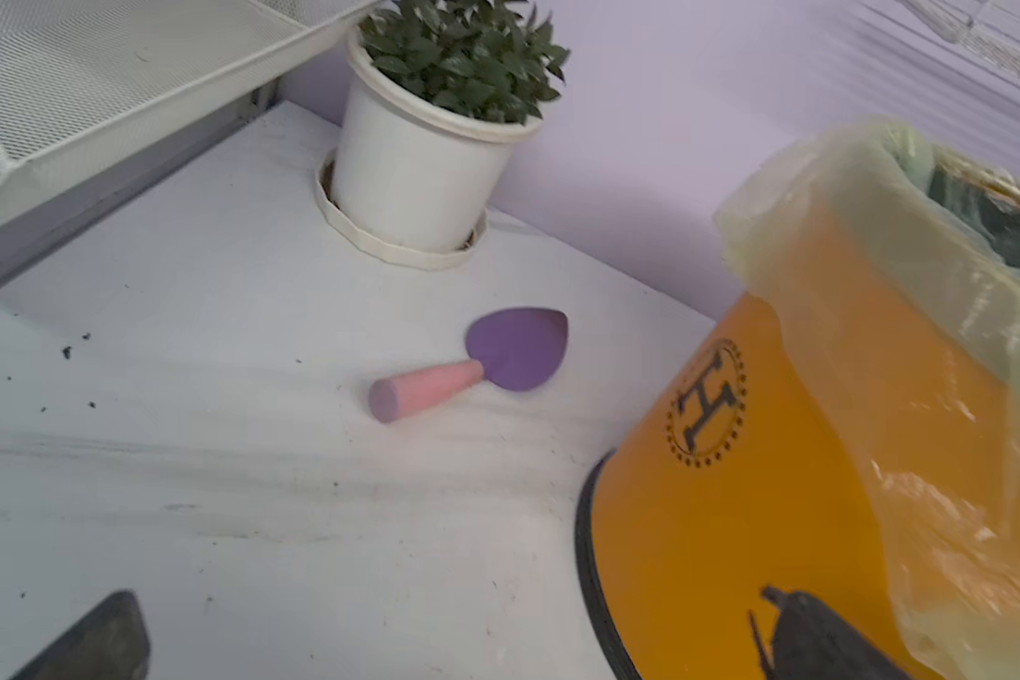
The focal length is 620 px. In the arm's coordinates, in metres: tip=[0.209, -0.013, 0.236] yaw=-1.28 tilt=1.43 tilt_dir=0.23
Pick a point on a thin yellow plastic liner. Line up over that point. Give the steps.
Thin yellow plastic liner: pixel (940, 400)
Going straight down, the gripper lands: below the picture
Gap right in the picture ≈ 0.151 m
Gap up in the picture ≈ 0.085 m
Picture right, in the arm's axes = (cos(yaw), sin(yaw)) = (cos(-1.28), sin(-1.28)) = (0.287, -0.958)
Picture up, in the arm's axes = (-sin(yaw), cos(yaw)) = (0.958, 0.287)
Move = gap right · picture right + gap up · picture up = 0.151 · (0.287, -0.958) + 0.085 · (0.958, 0.287) = (0.125, -0.120) m
New position = tip + move = (0.209, -0.013) + (0.125, -0.120) = (0.334, -0.133) m
Distance to move = √(0.125² + (-0.120)²) = 0.173 m
Already lined up (within 0.02 m)? 0.173 ≥ 0.02, so no
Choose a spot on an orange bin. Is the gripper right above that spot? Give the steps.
Orange bin: pixel (699, 564)
Going straight down, the gripper lands: below the picture
Gap right in the picture ≈ 0.166 m
Gap up in the picture ≈ 0.116 m
Picture right, in the arm's axes = (cos(yaw), sin(yaw)) = (cos(-1.28), sin(-1.28)) = (0.287, -0.958)
Picture up, in the arm's axes = (-sin(yaw), cos(yaw)) = (0.958, 0.287)
Move = gap right · picture right + gap up · picture up = 0.166 · (0.287, -0.958) + 0.116 · (0.958, 0.287) = (0.159, -0.126) m
New position = tip + move = (0.209, -0.013) + (0.159, -0.126) = (0.368, -0.139) m
Distance to move = √(0.159² + (-0.126)²) = 0.203 m
Lined up (within 0.02 m)? 0.203 ≥ 0.02, so no
